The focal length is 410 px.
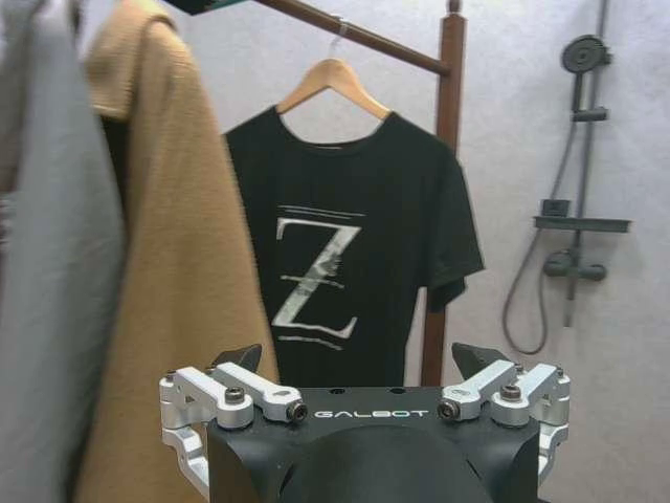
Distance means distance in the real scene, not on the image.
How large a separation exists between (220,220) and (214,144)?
6.2 centimetres

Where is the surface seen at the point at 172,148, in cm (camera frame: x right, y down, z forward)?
(-12.4, -8.2, 31.1)

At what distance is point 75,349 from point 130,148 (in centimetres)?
17.1

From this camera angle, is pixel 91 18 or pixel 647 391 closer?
pixel 647 391

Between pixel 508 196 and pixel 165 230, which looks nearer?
pixel 165 230

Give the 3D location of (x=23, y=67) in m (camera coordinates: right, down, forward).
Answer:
(-0.255, -0.154, 0.334)

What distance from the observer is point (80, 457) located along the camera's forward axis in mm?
292

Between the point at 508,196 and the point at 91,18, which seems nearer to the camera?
the point at 508,196

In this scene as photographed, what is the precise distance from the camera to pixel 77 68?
0.902 feet

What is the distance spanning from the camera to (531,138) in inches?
60.01

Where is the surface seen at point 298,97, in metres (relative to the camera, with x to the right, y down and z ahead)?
(-0.063, -0.262, 0.681)

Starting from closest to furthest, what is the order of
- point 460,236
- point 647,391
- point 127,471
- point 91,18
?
point 127,471
point 460,236
point 647,391
point 91,18

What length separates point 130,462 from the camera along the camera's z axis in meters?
0.30

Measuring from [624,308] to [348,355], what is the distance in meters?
1.21

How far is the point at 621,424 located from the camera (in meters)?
1.43

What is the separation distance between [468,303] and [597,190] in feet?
2.00

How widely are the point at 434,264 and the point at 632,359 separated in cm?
120.0

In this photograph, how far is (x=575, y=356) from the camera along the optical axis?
4.878 ft

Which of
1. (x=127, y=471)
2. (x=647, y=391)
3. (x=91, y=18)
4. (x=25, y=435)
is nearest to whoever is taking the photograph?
(x=25, y=435)

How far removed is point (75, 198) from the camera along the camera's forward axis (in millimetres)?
267

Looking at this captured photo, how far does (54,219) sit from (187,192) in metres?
0.09

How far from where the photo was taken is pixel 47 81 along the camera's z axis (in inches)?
10.52

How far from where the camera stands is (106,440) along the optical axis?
29.8 cm
